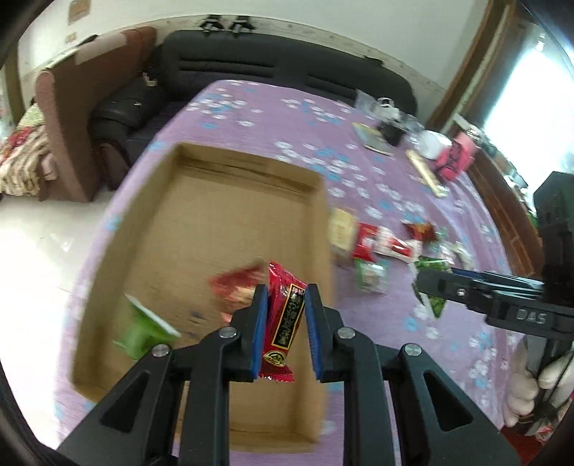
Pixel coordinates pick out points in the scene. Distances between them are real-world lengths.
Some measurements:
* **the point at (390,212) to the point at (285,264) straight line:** 20.8 centimetres
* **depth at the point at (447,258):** 31.1 centimetres
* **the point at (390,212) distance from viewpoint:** 33.0 centimetres
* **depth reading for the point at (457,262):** 31.4 centimetres
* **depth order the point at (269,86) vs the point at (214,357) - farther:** The point at (269,86)
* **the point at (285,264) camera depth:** 23.2 centimetres
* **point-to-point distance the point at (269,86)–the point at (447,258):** 60.1 centimetres
